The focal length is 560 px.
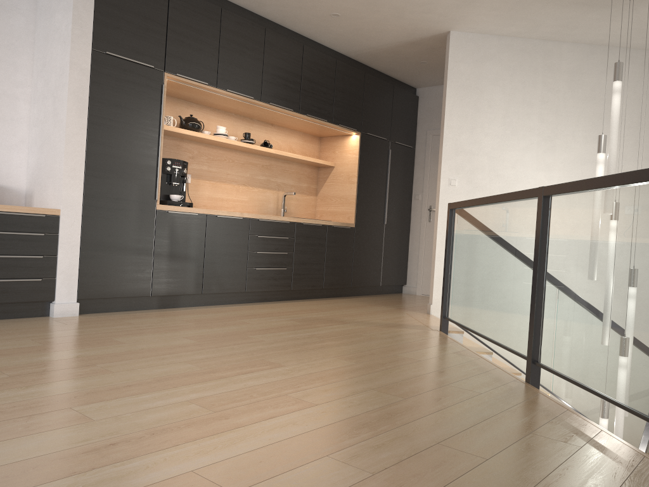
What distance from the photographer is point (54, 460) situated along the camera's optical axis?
62.3 inches

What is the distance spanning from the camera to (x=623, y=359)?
2.14m

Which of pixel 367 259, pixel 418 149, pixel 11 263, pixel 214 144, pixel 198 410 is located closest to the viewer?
pixel 198 410

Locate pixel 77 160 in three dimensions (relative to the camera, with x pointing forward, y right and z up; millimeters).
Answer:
(3954, -1741, 582)

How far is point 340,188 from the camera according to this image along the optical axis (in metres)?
6.59

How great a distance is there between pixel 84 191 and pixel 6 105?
35.8 inches

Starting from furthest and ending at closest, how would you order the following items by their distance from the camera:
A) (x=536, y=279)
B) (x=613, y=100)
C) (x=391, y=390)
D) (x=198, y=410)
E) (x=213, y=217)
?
(x=213, y=217) > (x=613, y=100) > (x=536, y=279) > (x=391, y=390) > (x=198, y=410)

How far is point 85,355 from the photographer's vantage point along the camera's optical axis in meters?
2.85

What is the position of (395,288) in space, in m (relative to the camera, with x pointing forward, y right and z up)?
(7.29, 0.93, -0.59)

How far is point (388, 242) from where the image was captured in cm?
701

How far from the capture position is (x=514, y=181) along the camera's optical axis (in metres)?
5.41

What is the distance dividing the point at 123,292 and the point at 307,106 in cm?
266

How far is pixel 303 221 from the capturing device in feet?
19.0

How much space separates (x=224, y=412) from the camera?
2.09 m

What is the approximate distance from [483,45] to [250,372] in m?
4.09

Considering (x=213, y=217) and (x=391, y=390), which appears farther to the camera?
(x=213, y=217)

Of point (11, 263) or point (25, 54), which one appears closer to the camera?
point (11, 263)

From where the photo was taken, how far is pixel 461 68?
534 centimetres

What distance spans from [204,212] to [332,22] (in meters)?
2.18

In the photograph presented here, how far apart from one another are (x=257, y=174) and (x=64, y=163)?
96.0 inches

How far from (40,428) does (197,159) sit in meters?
3.92

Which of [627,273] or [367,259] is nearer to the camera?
[627,273]

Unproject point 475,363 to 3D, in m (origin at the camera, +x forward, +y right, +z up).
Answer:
(3.27, 0.88, -0.70)
